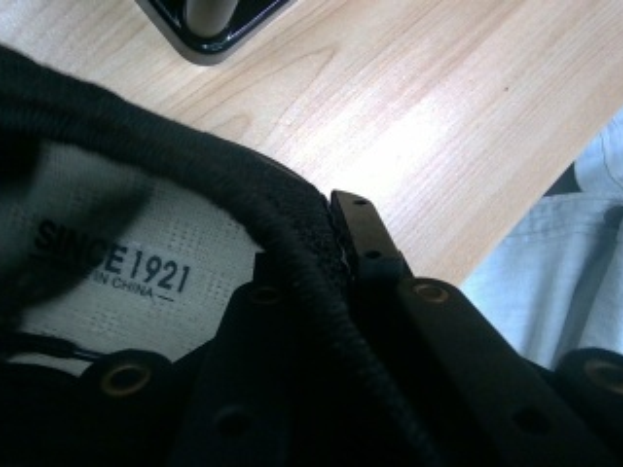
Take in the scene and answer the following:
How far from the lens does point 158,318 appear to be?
0.487 ft

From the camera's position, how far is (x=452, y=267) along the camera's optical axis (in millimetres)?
208

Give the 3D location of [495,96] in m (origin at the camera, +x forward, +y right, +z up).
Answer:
(0.210, 0.090, 0.067)

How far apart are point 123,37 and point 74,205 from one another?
0.06 metres

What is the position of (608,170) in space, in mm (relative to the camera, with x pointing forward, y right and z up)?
(325, 222, 47)

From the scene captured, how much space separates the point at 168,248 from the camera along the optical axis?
14.6 centimetres

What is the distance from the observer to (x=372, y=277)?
8.6cm

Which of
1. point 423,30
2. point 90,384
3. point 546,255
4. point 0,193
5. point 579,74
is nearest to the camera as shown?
point 90,384

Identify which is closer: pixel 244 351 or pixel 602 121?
pixel 244 351

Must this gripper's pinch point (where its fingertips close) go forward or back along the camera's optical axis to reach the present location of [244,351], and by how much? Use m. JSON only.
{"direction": "back", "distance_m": 0.049}

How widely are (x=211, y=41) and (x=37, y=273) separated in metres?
0.10

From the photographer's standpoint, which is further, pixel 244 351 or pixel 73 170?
pixel 73 170

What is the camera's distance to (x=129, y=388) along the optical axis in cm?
6.0

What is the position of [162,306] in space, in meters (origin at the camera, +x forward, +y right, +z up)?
(0.148, -0.053, -0.026)

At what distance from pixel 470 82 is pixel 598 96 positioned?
85 millimetres

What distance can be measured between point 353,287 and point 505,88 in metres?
0.17

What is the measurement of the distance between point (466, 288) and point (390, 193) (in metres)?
0.14

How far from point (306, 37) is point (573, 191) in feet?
0.81

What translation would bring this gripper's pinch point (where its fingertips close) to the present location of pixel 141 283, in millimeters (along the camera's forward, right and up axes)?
(31, -64, -10)

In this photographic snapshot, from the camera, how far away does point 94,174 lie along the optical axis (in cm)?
14.0

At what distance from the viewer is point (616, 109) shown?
0.24 meters

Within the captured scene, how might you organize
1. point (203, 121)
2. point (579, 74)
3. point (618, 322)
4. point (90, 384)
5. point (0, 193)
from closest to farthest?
1. point (90, 384)
2. point (0, 193)
3. point (203, 121)
4. point (579, 74)
5. point (618, 322)

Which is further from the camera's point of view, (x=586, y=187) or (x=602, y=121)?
(x=586, y=187)

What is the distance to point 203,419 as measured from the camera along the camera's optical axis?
0.173 feet

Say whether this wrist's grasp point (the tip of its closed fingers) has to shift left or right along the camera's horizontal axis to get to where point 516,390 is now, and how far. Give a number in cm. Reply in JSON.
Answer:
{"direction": "right", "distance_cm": 2.3}

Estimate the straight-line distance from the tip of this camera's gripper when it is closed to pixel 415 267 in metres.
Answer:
0.10

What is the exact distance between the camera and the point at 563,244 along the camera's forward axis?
0.964 ft
